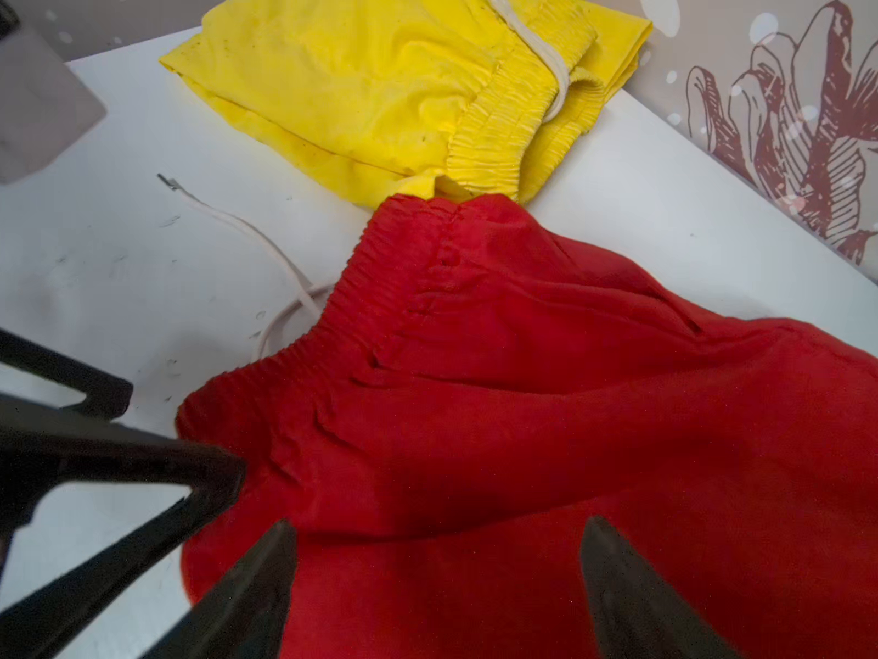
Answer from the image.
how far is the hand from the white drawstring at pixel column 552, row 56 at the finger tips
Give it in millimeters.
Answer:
about 296 millimeters
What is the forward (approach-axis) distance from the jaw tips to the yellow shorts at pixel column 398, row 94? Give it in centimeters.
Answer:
about 21.2 centimeters
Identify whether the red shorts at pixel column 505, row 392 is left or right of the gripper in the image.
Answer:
right
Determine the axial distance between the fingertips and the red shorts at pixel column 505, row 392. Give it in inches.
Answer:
about 2.8 inches
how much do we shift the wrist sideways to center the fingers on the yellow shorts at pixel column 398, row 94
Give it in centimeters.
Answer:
2.5 centimeters to the left
